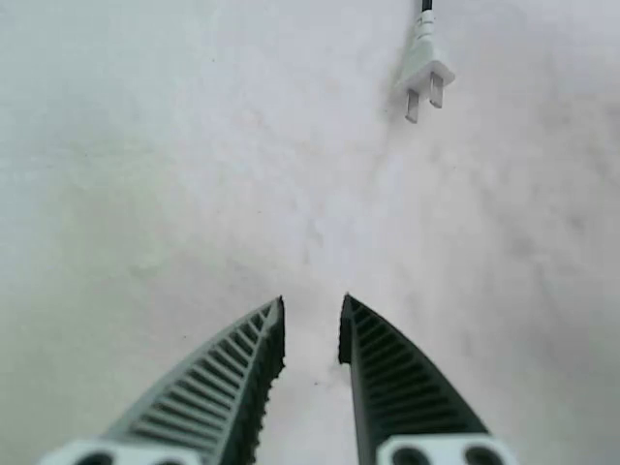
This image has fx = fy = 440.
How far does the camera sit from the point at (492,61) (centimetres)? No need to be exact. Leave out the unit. 19
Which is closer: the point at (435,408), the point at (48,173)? point at (435,408)
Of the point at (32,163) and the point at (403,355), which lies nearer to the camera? point at (403,355)
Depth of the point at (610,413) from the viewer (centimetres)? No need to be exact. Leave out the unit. 16
